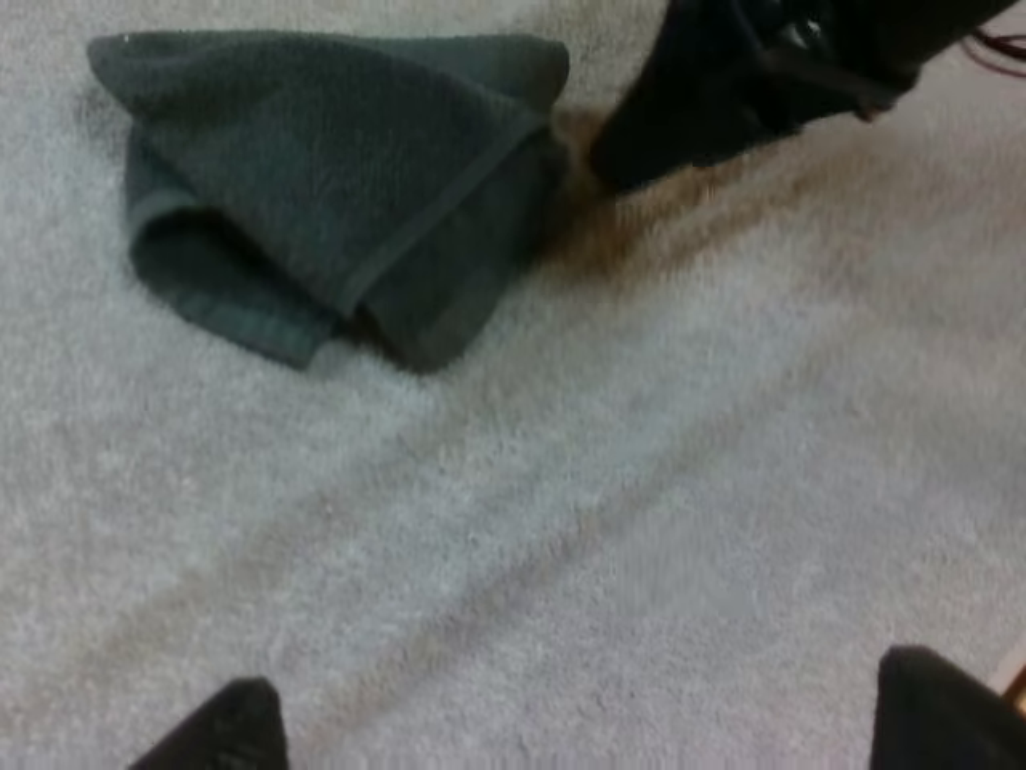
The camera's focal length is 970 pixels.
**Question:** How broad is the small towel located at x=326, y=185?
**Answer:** ~10.7 cm

